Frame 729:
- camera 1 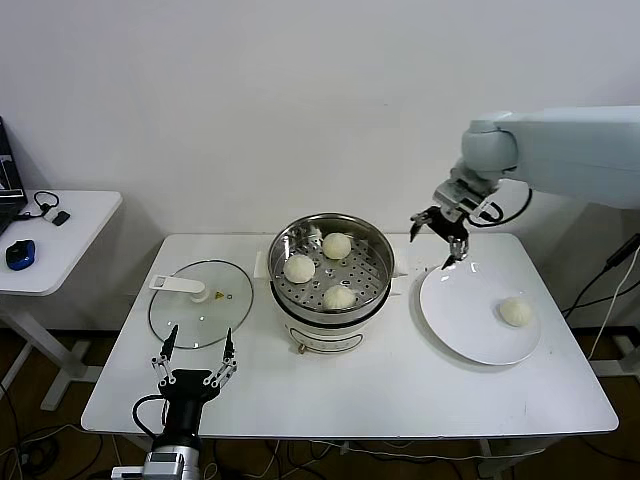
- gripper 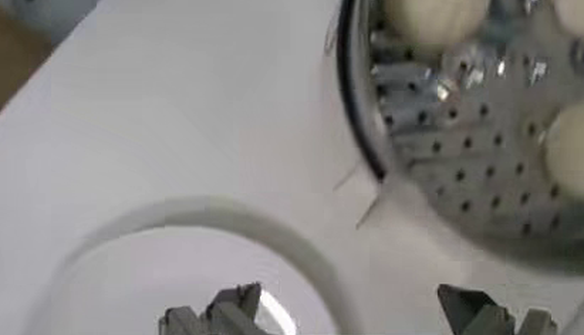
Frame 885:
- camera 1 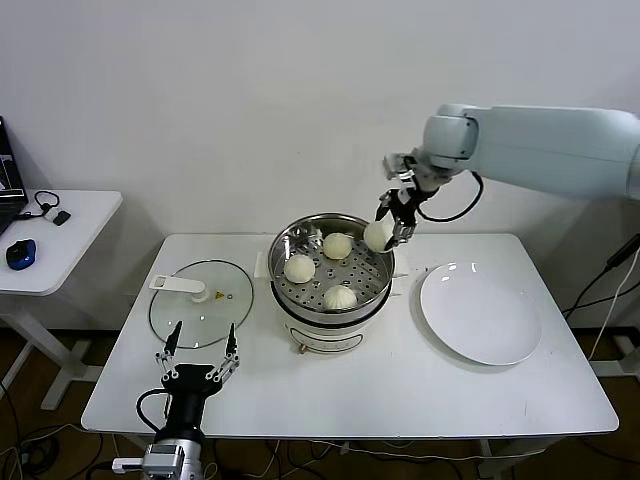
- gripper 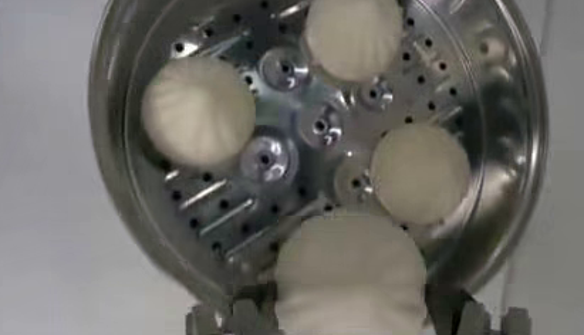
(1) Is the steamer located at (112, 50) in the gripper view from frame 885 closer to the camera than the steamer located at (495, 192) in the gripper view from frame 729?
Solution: Yes.
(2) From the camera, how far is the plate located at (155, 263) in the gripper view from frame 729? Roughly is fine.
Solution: 46 cm.
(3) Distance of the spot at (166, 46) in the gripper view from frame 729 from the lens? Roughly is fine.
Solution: 47 cm.
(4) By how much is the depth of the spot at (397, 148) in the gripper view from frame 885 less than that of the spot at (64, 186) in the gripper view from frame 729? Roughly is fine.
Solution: 13 cm.
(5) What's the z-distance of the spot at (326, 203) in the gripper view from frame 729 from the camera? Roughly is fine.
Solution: 48 cm.
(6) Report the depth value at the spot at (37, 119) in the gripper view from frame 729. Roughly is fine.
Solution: 46 cm.
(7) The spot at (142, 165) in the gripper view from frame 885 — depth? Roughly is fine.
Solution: 33 cm.
